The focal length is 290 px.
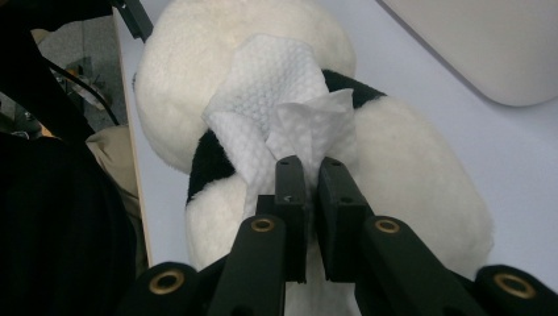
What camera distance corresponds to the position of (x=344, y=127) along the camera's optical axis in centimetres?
11.7

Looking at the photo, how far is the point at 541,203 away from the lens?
20.2cm

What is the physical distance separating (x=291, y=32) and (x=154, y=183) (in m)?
0.18

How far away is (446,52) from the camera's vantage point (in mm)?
251

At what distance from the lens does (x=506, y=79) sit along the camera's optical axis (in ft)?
0.69

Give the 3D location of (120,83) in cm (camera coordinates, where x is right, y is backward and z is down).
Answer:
(-69.8, -125.4, -32.9)

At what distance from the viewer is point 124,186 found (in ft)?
1.23

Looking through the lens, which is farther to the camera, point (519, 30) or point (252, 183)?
point (519, 30)

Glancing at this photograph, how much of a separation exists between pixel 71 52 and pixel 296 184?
5.711 feet

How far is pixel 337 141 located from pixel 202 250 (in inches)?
2.65

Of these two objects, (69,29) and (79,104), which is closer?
(79,104)

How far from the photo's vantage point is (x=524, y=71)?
0.20 metres

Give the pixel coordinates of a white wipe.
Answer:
(283, 99)

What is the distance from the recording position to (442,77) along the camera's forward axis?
0.26 metres

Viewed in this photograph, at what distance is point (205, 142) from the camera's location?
0.15 m

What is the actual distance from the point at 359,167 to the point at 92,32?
69.24 inches

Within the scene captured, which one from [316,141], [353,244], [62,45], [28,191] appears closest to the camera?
[353,244]

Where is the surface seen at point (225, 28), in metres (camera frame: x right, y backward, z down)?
(-0.031, -0.166, -0.075)
